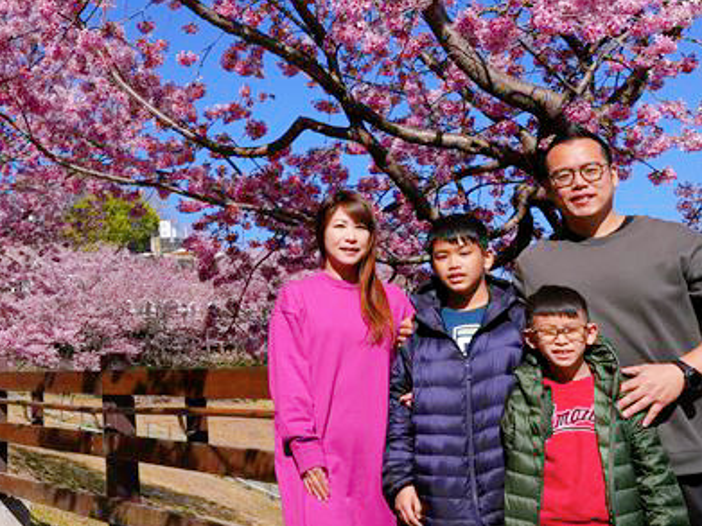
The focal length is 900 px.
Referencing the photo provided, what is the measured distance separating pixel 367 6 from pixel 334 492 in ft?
12.2

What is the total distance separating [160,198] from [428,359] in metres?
3.96

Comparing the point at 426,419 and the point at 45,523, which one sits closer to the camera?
the point at 426,419

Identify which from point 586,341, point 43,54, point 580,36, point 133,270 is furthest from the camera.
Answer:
point 133,270

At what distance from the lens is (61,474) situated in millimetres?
12854

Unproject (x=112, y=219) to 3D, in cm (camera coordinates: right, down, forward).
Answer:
(-1459, -255, 5399)

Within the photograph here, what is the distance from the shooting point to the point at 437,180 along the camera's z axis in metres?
7.31

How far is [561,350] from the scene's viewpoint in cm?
311

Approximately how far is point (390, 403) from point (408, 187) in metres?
2.99

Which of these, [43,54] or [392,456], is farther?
[43,54]

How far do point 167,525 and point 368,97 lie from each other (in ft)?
12.8

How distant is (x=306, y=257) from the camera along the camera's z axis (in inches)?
317

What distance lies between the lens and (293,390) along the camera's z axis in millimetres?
3287

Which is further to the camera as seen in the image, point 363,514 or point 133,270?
point 133,270

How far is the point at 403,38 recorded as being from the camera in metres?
6.77

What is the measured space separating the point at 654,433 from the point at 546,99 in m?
3.02

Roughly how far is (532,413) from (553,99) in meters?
3.05

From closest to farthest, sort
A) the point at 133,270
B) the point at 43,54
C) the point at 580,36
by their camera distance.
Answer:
the point at 580,36 < the point at 43,54 < the point at 133,270

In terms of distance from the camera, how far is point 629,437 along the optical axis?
10.1ft

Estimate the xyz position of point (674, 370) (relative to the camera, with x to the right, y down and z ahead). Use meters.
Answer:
(0.91, 0.30, 3.02)

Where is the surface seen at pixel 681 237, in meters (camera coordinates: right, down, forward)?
(1.02, -0.10, 3.27)

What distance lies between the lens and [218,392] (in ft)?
16.3

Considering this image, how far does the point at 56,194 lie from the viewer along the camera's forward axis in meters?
15.8
